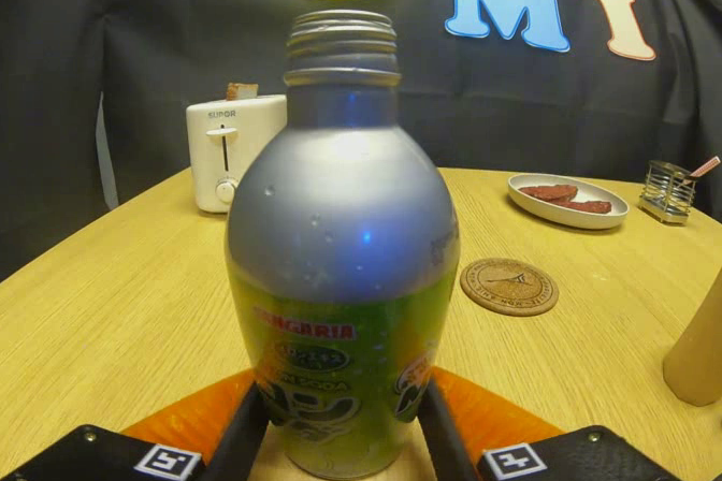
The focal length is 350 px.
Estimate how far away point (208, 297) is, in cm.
27.3
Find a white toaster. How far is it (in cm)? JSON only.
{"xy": [232, 125], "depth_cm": 36.8}
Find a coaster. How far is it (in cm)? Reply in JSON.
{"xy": [509, 286], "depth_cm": 28.4}
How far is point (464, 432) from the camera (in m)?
0.09
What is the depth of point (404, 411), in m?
0.11
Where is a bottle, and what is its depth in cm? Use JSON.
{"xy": [342, 227], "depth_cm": 7.2}
